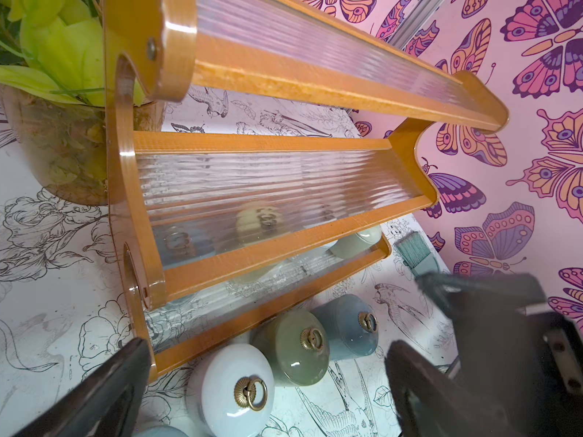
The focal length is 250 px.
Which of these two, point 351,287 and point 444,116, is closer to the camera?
point 444,116

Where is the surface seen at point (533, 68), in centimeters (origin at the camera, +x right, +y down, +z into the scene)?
(50.4, -29.5, 55.8)

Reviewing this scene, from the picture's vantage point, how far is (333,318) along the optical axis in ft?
1.103

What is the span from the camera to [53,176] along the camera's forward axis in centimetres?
27.0

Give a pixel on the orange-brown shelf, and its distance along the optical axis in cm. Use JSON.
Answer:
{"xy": [260, 151], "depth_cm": 28.6}

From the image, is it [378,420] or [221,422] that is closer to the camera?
[221,422]

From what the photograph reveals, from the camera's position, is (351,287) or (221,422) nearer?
(221,422)

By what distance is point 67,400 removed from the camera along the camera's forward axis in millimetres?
58

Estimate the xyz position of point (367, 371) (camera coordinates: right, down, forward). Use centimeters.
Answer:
(12.0, 23.0, 41.1)

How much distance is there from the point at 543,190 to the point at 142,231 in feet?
2.543

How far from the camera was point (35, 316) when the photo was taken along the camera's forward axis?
22.7 centimetres

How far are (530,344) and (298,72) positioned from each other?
0.240 metres

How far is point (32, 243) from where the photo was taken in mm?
250

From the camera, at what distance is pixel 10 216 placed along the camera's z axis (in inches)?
9.83

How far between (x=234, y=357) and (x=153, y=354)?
94mm

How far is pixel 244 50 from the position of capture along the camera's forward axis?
0.324 ft

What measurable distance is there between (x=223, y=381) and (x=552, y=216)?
733 mm

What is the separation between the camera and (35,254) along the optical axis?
0.248 meters
